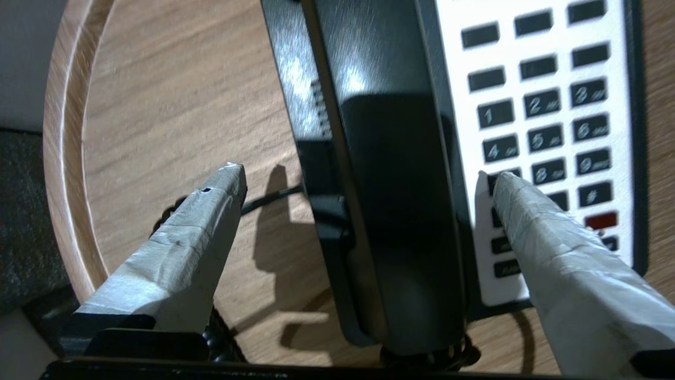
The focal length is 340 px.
Which is farther away in this picture, the spot at [118, 64] or the phone handset at [390, 185]? Reply in plain English. Probably the spot at [118, 64].
I want the one farther from the camera, the spot at [606, 335] or the spot at [301, 334]. Reply in plain English. the spot at [301, 334]
nearer the camera? the spot at [502, 295] or the spot at [279, 41]
Reply in plain English. The spot at [279, 41], by the look of it.
In this image, which is closer: the spot at [627, 68] or the spot at [267, 135]? Reply in plain English. The spot at [627, 68] is closest.
